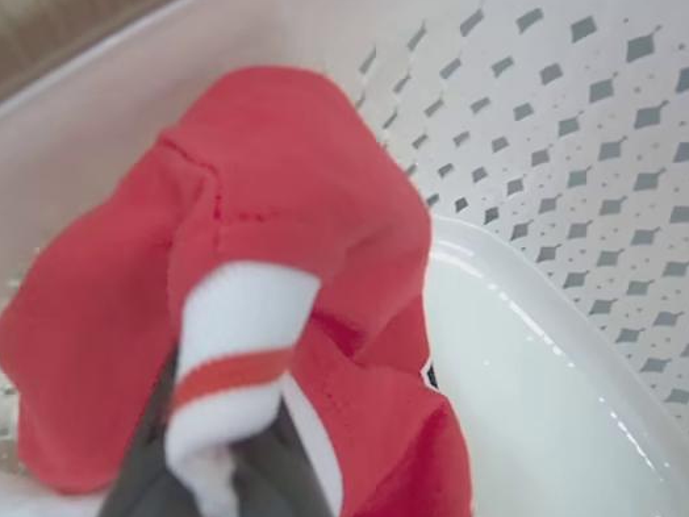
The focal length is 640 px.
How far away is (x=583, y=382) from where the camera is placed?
23.1 cm

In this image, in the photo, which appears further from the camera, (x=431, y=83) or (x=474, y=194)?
(x=474, y=194)

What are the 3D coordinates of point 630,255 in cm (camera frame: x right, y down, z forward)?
(8.0, 0.0, 20.0)

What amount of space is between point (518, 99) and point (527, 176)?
2.9cm

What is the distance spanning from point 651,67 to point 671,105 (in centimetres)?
1.1

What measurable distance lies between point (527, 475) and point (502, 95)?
12.3 centimetres

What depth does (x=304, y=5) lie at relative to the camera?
0.418 ft

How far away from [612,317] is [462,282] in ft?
0.152

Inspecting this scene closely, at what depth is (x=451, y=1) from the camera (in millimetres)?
153

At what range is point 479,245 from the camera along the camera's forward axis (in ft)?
0.765

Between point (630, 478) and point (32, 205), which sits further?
point (630, 478)

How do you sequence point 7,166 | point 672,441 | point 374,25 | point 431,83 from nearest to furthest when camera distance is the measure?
point 7,166 → point 374,25 → point 431,83 → point 672,441

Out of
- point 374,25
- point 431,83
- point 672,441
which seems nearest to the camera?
point 374,25

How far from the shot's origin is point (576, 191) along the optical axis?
19.9 cm

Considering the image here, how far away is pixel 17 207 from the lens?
4.31 inches

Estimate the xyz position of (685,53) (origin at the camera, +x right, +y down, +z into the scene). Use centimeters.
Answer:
(7.1, -4.3, 15.5)

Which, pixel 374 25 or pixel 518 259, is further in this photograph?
pixel 518 259

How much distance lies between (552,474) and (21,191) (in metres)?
0.192

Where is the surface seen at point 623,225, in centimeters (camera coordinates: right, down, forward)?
(7.6, -0.8, 19.5)

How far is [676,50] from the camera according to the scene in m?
0.155

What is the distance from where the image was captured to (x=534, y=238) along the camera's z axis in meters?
0.221

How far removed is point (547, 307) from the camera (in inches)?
9.08
